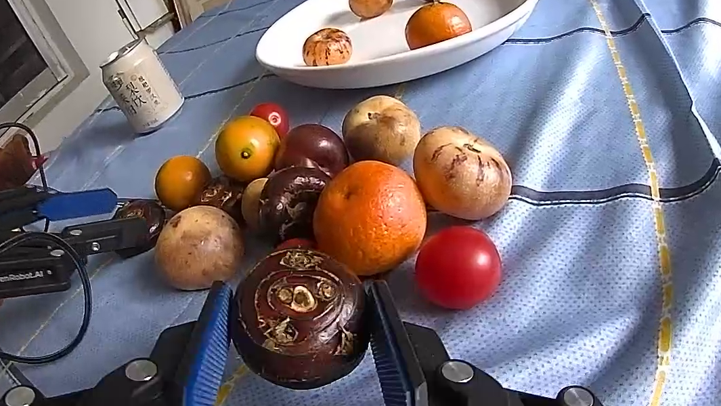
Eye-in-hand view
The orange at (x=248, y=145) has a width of 1.4 in.
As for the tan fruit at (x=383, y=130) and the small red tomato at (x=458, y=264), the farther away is the tan fruit.
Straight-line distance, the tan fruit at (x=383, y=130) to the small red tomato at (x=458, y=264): 3.6 in.
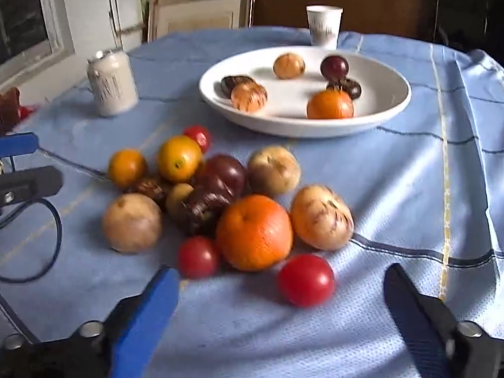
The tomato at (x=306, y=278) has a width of 1.2 in.
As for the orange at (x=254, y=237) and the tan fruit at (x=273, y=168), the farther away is the tan fruit.
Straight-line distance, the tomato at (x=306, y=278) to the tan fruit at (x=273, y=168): 3.7 in.
